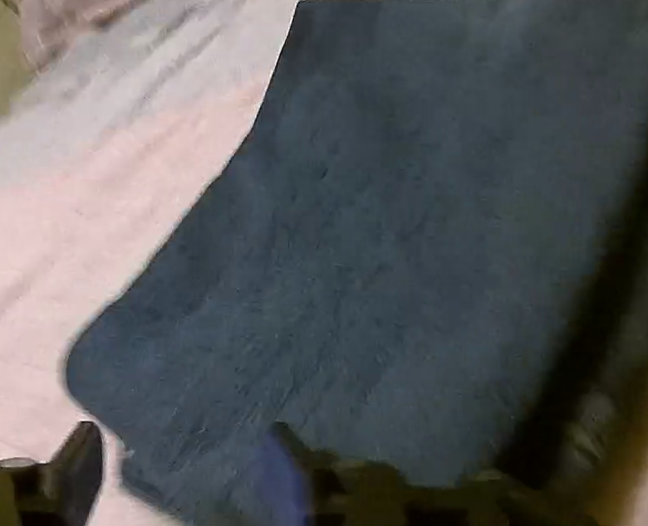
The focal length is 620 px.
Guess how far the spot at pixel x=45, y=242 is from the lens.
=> 0.636 m
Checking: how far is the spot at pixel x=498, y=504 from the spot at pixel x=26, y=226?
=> 0.746 m
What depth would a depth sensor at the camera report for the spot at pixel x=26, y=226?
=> 0.712 m
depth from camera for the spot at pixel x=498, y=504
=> 0.089 m
